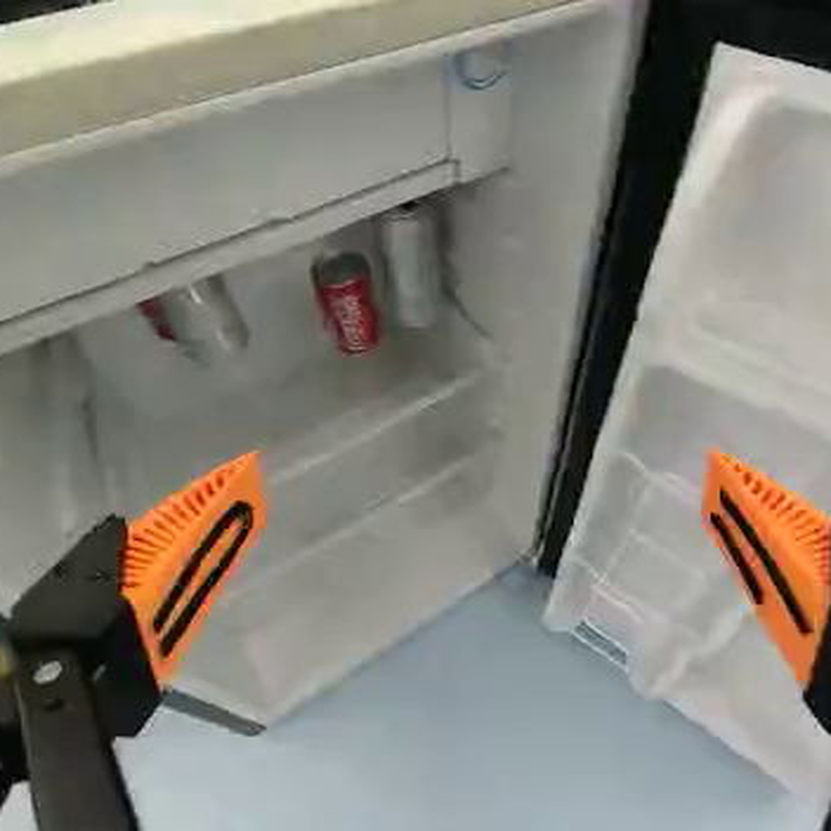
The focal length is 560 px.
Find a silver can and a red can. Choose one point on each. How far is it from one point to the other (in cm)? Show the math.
Silver can: at (411, 265), depth ≈ 55.7 cm
Red can: at (343, 298), depth ≈ 54.6 cm
Offset in the image plane ≈ 7.3 cm
Depth offset = 55.7 - 54.6 = 1.1 cm
Straight-line distance = sqrt(offset in the image plane^2 + depth offset^2) = sqrt(7.3^2 + 1.1^2) = 7.4 cm
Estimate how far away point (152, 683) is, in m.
0.122
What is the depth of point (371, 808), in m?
0.668
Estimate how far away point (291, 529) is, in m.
0.630
